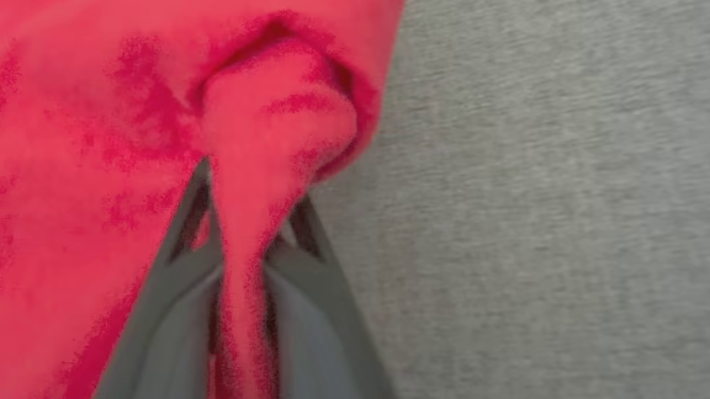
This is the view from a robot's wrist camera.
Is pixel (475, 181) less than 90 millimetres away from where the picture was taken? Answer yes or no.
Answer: no
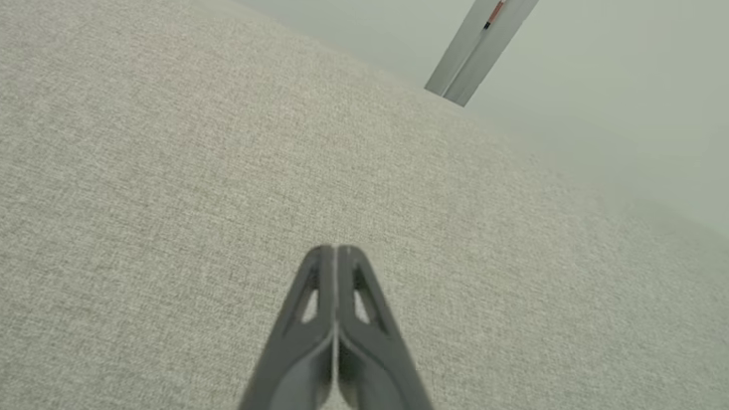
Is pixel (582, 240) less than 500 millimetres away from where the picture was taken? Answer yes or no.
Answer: yes
